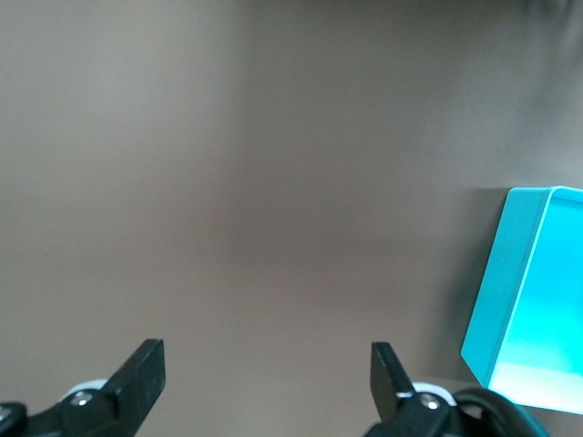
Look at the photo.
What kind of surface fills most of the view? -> It is a plain, smooth, greyish-brown surface with a soft sheen.
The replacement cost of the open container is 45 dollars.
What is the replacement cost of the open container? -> The replacement cost of the open container is 45 dollars.
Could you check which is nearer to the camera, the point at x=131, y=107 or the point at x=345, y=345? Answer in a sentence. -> Checking the point at x=131, y=107 against the point at x=345, y=345, the one with less depth is the point at x=131, y=107.
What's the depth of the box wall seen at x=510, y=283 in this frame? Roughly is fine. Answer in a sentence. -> The box wall seen at x=510, y=283 is at a depth of 503 mm.
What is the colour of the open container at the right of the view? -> Bright turquoise blue
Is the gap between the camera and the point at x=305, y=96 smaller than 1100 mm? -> yes
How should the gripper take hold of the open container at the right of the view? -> It should close its jaws gently on one of the container's thin walls near the rim.
